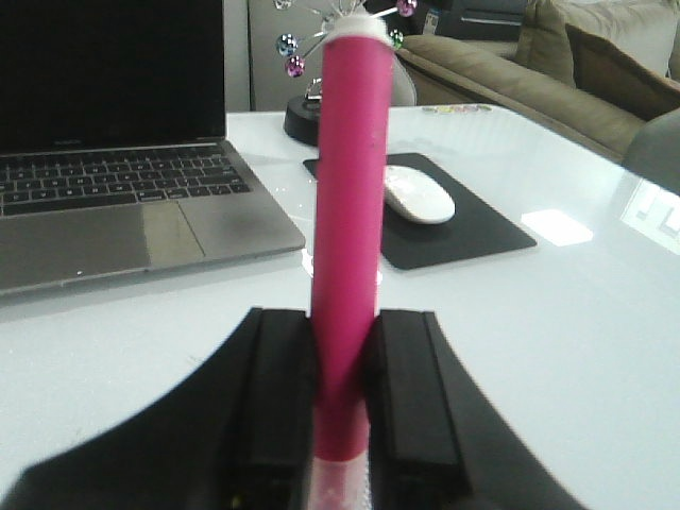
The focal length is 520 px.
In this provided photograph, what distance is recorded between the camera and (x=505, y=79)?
52.89 inches

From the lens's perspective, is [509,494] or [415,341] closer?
[509,494]

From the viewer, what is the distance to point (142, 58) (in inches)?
19.56

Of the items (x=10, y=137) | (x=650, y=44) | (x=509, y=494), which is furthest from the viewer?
(x=650, y=44)

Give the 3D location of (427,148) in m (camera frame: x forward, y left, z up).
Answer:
(0.666, -0.111, 0.106)

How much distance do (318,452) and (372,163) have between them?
0.06 meters

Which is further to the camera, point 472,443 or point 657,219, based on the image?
point 657,219

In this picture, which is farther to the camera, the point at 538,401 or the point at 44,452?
the point at 538,401

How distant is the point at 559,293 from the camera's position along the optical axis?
440 mm

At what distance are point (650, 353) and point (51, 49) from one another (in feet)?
1.80

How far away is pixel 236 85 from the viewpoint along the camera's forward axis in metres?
0.81

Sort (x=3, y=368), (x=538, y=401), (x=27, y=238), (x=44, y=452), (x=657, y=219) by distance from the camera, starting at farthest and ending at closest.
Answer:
(x=657, y=219) → (x=27, y=238) → (x=538, y=401) → (x=3, y=368) → (x=44, y=452)

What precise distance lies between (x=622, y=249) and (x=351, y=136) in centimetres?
50.7

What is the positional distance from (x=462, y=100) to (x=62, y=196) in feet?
3.88

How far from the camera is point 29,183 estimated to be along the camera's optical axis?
0.43 m

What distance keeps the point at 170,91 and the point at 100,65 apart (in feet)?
0.21

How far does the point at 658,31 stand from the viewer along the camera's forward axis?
1811 millimetres

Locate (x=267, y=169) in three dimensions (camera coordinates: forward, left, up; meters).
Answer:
(0.545, 0.077, 0.065)

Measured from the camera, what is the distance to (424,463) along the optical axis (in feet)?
0.24

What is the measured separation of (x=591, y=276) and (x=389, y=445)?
1.477 feet

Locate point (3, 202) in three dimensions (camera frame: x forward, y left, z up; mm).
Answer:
(404, 259, 22)

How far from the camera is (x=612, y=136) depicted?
112.5 cm

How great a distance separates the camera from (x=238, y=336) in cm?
10.1
